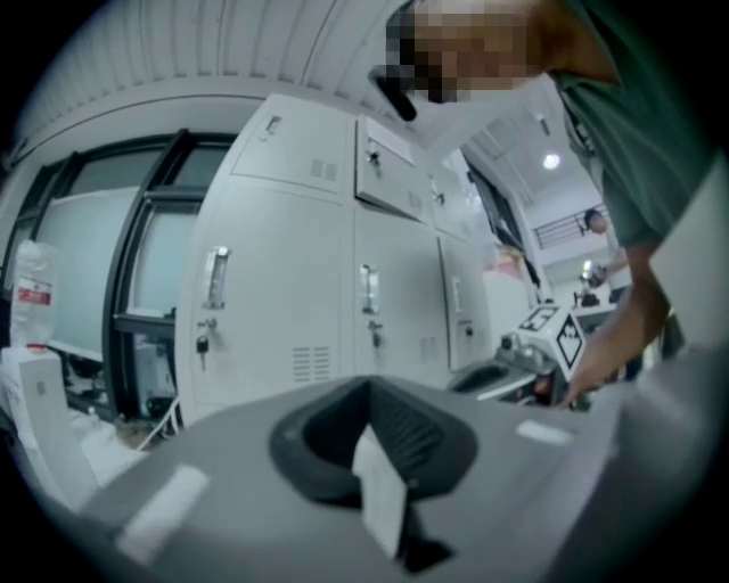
Question: How much extra distance from the camera does the surface at (488, 249) have compared with the surface at (379, 194)?
Answer: 501 mm

Question: How much extra distance from the camera does the surface at (358, 333) have compared with the surface at (272, 364)?
Answer: 80 mm

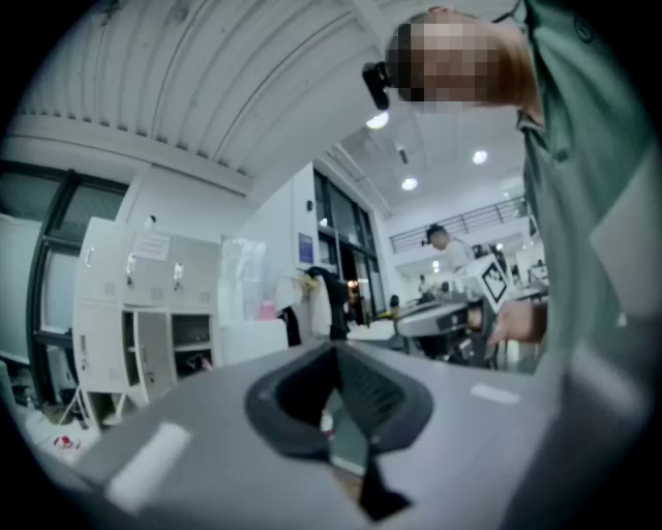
Question: How much extra distance from the camera does the surface at (443, 223) have compared with the surface at (458, 336)?
Answer: 5141 mm

Question: How much extra distance from the camera does the surface at (296, 178) have compared with the surface at (467, 357)?
Answer: 2360 mm

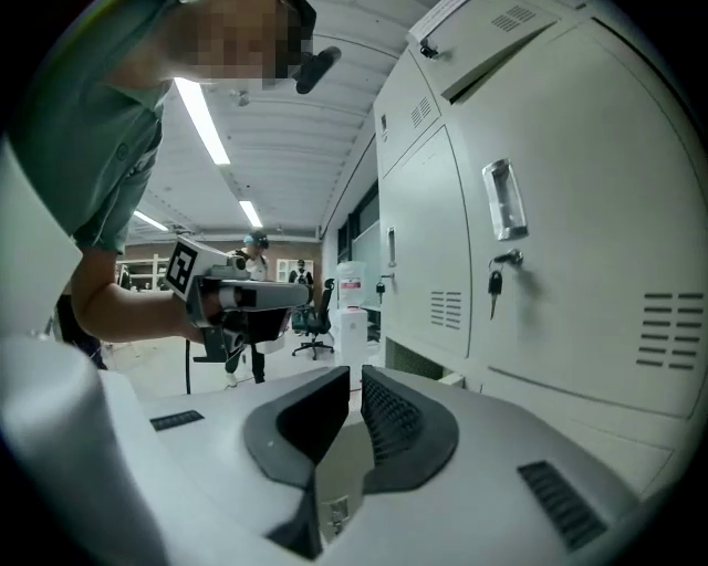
Question: How much extra distance from the camera does the surface at (231, 200) have compared with the surface at (227, 187)?
Answer: 634 mm

Question: How much extra distance from the camera does the surface at (221, 179) have compared with the surface at (496, 173)?
Answer: 1867 mm

